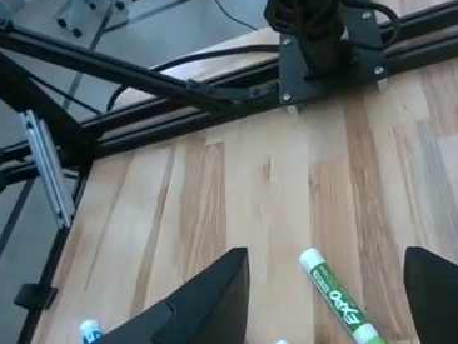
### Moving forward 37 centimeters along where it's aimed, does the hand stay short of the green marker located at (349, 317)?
no

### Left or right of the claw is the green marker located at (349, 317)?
For the green marker located at (349, 317), it's right.

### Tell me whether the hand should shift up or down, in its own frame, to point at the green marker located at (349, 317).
Shift down.

